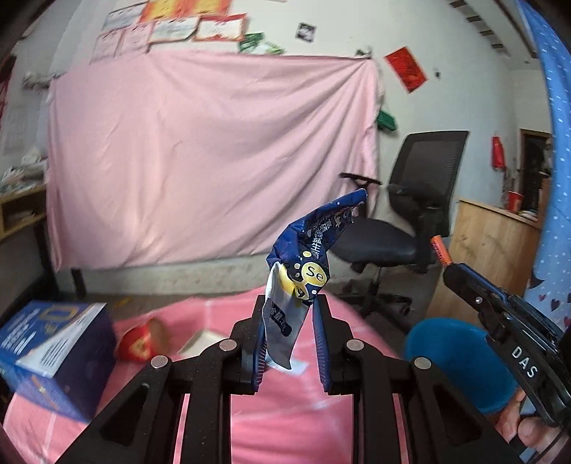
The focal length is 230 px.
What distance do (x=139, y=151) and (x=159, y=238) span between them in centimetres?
44.8

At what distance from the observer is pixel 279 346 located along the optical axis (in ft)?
0.32

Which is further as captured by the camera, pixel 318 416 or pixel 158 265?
pixel 158 265

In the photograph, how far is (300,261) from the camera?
0.12 meters

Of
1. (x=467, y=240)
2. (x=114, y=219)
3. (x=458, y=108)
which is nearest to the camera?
(x=467, y=240)

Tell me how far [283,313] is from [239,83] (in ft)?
3.82

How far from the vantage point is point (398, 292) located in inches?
51.86

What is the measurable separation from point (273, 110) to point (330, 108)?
0.31 m

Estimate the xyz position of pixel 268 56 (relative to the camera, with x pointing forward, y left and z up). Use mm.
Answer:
(924, 93, 921)

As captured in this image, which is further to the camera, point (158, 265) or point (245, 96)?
point (158, 265)

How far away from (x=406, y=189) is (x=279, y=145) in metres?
0.73

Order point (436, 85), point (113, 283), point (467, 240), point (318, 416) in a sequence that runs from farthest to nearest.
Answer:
1. point (436, 85)
2. point (113, 283)
3. point (467, 240)
4. point (318, 416)

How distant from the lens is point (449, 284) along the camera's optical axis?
0.433ft

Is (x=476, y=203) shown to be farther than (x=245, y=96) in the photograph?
No

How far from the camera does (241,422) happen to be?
15.3 centimetres

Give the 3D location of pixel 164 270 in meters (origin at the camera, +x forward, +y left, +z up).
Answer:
(1.118, 0.672, -0.204)

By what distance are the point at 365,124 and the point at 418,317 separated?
1114mm

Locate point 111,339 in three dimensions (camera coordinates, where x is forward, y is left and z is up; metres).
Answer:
(0.202, 0.225, -0.133)

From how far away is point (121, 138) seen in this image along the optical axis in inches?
32.62

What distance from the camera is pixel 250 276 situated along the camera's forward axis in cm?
127.6

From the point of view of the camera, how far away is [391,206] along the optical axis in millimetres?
1065

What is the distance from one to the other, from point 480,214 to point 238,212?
1048 mm

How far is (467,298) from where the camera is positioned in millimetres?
112
